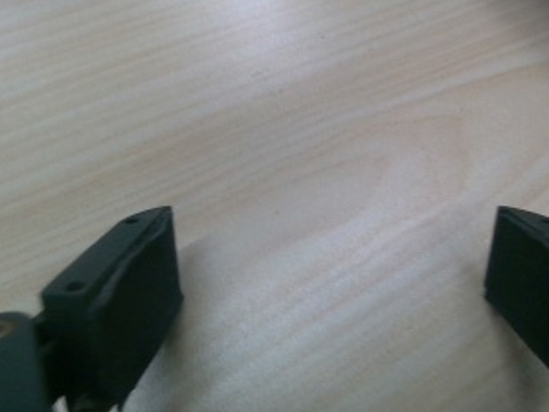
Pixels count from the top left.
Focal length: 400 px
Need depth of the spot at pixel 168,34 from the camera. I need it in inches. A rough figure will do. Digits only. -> 6
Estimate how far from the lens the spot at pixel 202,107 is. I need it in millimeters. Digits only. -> 134
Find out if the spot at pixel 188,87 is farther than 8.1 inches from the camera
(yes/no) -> no
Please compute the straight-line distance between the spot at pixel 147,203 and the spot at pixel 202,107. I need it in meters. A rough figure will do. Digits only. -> 0.04
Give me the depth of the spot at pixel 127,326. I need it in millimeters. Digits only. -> 69
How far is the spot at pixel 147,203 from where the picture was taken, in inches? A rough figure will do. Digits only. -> 5
